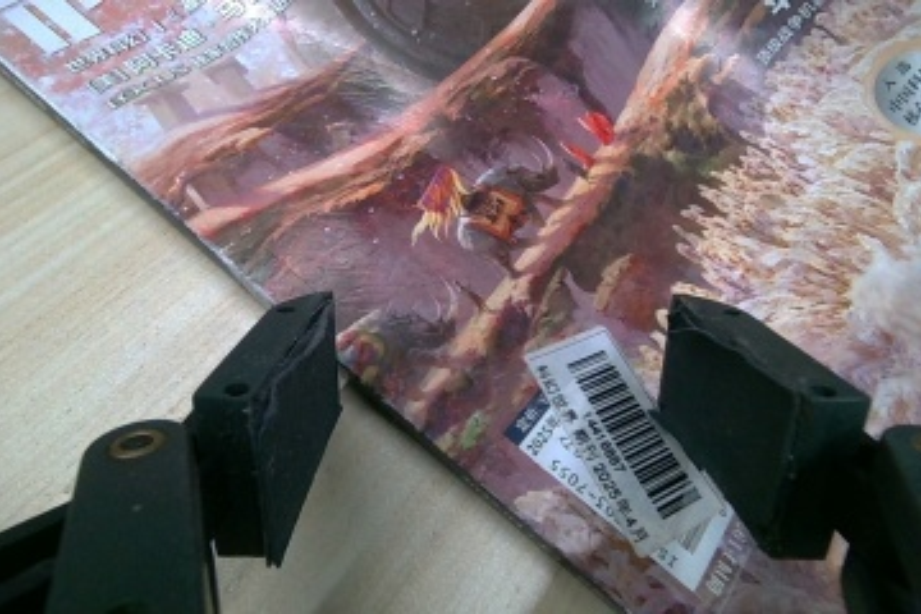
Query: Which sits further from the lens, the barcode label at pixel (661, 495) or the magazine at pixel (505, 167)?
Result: The magazine
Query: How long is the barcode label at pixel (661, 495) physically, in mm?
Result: Roughly 41 millimeters
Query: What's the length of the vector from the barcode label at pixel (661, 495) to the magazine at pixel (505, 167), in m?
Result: Roughly 0.080 meters
